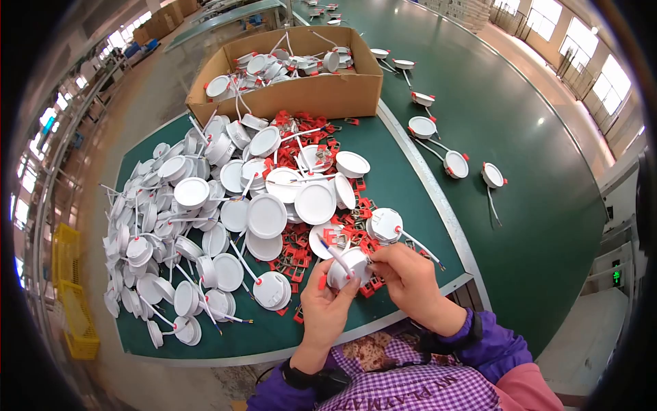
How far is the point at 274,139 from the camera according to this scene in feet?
1.261

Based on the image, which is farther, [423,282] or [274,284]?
[274,284]

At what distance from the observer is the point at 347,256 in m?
0.262

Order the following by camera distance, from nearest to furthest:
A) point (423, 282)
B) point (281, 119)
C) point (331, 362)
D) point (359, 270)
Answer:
point (423, 282) < point (359, 270) < point (331, 362) < point (281, 119)

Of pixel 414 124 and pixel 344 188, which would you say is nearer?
pixel 344 188

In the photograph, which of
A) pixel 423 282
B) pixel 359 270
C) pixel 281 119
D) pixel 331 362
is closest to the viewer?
pixel 423 282

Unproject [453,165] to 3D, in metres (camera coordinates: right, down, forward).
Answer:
(0.282, -0.086, 0.432)

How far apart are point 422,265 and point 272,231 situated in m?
0.228

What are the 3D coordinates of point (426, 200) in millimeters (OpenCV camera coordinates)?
(200, -3, 421)

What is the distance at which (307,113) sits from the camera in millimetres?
464

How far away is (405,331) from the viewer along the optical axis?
36.3cm

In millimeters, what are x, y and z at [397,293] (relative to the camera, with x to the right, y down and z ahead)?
(80, 112, 234)

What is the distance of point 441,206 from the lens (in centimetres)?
41.6

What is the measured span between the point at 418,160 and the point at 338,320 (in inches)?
15.30

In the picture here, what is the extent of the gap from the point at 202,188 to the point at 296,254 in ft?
0.714

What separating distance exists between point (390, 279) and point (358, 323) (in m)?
0.141

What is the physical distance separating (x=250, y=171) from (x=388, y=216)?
0.885 ft

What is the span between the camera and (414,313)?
22.2 centimetres

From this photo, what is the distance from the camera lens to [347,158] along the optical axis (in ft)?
1.373

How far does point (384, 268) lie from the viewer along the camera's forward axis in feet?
0.844

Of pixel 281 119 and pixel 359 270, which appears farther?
pixel 281 119

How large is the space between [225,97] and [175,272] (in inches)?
17.84

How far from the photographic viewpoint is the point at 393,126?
1.647ft
